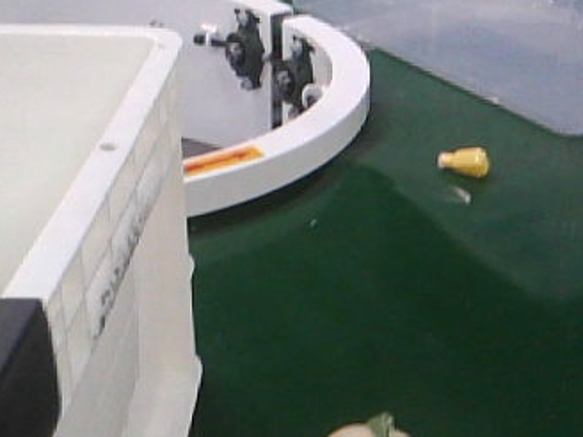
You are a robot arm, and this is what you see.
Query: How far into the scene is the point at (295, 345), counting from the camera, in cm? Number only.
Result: 58.8
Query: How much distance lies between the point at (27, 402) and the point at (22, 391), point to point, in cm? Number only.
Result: 0.3
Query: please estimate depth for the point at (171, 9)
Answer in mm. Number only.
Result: 1200
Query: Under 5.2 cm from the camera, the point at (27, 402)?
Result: no
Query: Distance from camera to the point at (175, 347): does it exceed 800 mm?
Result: no
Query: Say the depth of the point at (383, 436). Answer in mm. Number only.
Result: 415
